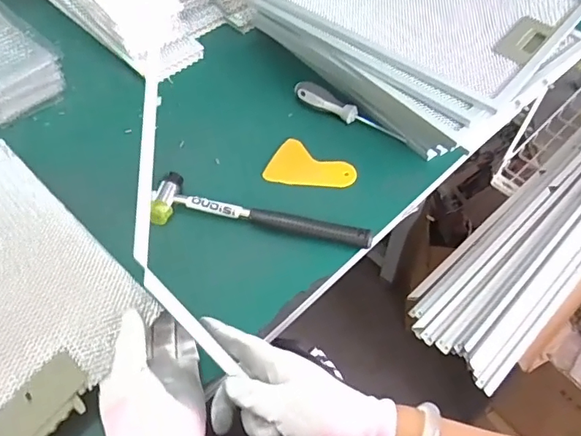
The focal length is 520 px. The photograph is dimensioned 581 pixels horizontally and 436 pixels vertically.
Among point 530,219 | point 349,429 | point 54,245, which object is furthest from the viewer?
point 530,219

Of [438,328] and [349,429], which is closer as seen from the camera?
[349,429]

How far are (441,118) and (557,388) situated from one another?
494 millimetres

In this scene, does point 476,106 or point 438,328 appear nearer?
point 476,106

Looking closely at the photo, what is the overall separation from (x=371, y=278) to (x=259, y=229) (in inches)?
33.07

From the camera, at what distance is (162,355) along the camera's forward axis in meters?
0.457

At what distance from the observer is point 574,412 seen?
788mm

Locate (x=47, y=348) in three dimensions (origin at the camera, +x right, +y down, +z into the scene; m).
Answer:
(-0.215, 0.115, 0.455)

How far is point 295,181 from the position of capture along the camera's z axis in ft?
1.996

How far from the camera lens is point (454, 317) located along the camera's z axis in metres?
0.680

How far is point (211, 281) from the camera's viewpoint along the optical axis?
549mm

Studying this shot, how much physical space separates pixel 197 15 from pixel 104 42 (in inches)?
5.37

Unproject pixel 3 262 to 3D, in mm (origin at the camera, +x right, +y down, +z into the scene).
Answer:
(-281, 44, 502)

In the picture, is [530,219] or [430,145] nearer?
[430,145]

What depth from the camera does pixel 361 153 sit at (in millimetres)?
632

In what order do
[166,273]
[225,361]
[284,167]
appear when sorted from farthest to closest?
[284,167], [166,273], [225,361]

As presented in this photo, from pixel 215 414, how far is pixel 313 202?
26.3 cm

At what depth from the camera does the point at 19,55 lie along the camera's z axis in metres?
0.657

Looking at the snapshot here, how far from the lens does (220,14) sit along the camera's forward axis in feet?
2.483

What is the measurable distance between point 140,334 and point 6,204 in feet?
0.776

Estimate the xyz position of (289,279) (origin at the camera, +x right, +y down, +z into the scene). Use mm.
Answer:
(-1, 63, 531)

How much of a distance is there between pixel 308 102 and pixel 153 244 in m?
0.266

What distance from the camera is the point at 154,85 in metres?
0.530
